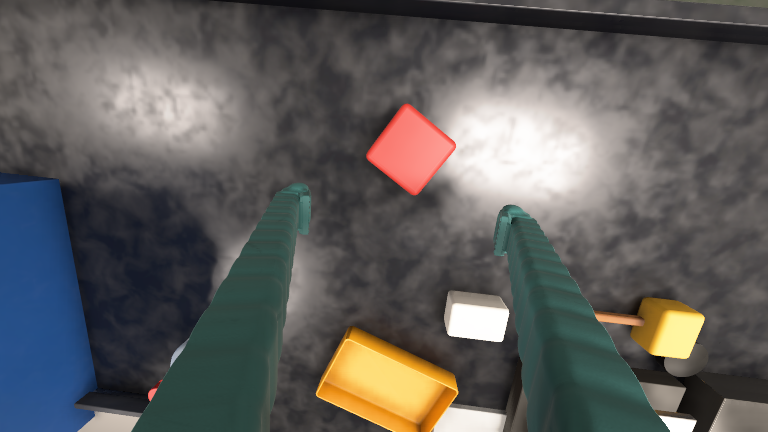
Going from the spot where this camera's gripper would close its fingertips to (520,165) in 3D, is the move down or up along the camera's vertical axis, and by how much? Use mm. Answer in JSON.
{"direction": "up", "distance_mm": 76}

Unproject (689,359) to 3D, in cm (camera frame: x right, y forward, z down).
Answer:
(50.3, 46.9, 23.6)

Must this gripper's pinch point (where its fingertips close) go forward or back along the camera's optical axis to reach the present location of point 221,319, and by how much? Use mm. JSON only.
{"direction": "back", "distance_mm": 219}

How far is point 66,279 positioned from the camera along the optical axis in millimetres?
518

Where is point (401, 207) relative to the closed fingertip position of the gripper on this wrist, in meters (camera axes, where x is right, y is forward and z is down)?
(0.009, 0.162, -0.013)

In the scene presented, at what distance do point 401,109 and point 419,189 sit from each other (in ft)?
0.347

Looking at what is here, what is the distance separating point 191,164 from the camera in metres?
0.470

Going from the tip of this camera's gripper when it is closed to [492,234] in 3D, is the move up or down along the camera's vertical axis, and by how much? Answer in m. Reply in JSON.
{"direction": "down", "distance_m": 0.031}

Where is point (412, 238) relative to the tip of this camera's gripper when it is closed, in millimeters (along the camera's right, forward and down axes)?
(28, 173, 38)

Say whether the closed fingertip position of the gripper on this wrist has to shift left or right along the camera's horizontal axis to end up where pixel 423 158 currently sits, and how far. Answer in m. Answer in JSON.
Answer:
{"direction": "right", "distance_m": 0.033}

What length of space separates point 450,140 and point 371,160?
106 millimetres

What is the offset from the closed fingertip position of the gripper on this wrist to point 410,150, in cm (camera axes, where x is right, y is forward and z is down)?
(1.5, 7.1, -8.5)

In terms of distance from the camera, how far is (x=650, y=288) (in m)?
0.469

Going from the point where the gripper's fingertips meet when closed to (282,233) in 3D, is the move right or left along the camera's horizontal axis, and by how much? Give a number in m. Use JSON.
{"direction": "left", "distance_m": 0.077}

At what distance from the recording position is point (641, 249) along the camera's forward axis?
455mm

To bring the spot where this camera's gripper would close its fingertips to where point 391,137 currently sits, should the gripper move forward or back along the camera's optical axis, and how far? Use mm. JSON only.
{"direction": "forward", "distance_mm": 69}

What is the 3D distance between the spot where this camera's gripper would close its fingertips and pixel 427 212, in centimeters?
16.9

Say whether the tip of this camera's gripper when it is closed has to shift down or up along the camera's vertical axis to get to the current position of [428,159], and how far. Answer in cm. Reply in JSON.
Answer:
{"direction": "up", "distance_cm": 7.3}

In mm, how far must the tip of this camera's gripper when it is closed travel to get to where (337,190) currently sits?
192

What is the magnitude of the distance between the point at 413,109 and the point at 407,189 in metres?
0.103
